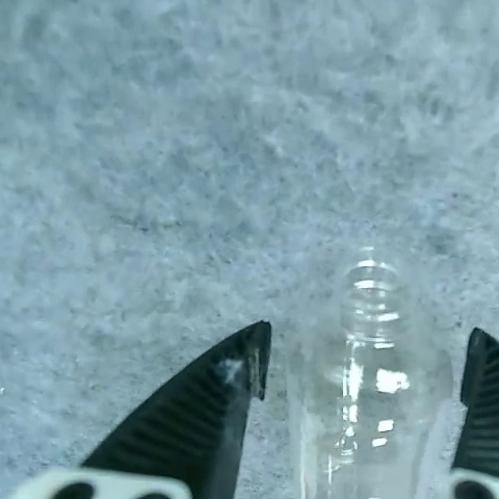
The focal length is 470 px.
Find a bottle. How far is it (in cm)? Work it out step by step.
Position in the image: (369, 376)
Opposite edges: (287, 373), (451, 373)
Span in the image = 451 - 287 = 164 px
Physical span ≈ 5.0 cm
Depth = focal length * physical span / span in the image = 470 * 5.0 / 164 = 14.3 cm
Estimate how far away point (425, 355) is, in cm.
13.4
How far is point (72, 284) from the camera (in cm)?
14.8
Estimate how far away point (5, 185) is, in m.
0.13
